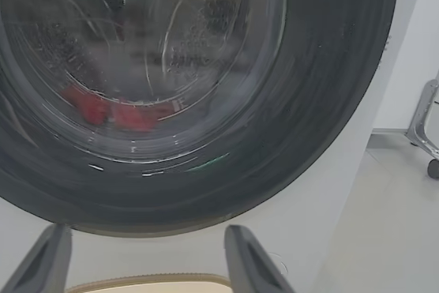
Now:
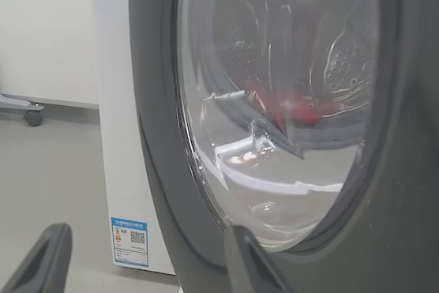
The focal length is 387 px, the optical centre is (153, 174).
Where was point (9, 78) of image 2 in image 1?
out of view
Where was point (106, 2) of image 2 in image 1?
out of view
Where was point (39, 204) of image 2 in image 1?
out of view
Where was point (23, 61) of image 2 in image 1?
out of view
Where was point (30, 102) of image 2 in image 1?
out of view
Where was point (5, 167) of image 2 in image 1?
out of view
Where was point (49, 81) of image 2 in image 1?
out of view
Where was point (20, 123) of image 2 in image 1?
out of view
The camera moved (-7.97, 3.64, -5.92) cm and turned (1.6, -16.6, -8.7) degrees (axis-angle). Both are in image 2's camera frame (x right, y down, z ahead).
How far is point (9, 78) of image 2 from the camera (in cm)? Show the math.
Same point in image 1: out of view, so can't triangulate
Depth ≈ 118.8 cm
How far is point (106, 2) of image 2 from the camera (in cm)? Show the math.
Same point in image 1: out of view, so can't triangulate
Depth ≈ 44.6 cm
